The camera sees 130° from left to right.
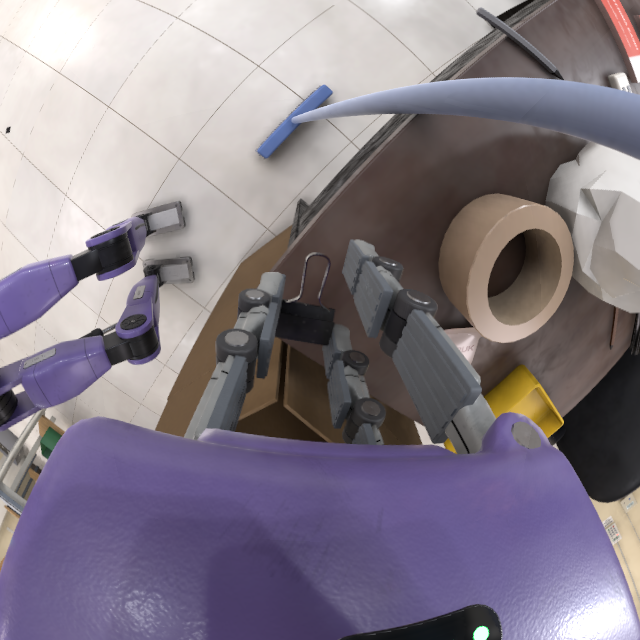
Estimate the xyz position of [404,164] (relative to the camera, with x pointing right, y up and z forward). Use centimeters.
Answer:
(5.9, 10.8, 17.0)

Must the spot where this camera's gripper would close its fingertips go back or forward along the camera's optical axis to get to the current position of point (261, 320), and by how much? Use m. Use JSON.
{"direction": "back", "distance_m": 0.036}

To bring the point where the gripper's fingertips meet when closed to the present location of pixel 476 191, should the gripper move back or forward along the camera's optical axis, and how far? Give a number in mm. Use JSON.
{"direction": "forward", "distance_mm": 32}

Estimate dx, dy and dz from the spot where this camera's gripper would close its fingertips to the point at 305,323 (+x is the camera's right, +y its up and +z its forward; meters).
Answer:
(-0.003, -0.007, 0.012)

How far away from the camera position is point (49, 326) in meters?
1.025

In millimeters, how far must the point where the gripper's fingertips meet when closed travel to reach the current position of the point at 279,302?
20

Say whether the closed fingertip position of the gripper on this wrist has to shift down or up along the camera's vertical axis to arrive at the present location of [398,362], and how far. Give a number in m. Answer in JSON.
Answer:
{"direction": "down", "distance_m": 0.018}

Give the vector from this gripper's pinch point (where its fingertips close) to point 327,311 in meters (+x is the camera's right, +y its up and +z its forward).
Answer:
(0.010, 0.000, 0.017)

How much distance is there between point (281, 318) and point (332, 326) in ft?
0.096

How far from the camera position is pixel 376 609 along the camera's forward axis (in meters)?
0.016

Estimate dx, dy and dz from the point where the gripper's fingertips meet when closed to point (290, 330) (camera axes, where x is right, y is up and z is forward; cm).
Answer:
(-1.2, -1.1, 1.3)

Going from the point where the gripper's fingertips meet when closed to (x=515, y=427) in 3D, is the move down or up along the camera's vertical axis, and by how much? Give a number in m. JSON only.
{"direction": "down", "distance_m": 0.025}

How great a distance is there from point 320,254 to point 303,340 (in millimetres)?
50

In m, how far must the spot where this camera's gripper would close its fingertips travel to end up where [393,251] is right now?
0.095

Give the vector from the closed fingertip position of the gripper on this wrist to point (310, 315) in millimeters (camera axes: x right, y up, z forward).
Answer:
(0, -2, 16)

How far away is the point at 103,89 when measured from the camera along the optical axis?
55.3cm

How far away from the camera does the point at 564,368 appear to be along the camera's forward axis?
0.953 feet

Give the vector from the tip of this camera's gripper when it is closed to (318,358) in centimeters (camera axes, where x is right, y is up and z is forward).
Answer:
(0.4, -3.9, 10.3)

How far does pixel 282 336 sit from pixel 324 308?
0.029 metres

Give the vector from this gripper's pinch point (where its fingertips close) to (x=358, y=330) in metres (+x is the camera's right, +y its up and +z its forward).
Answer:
(0.038, -0.014, 0.090)
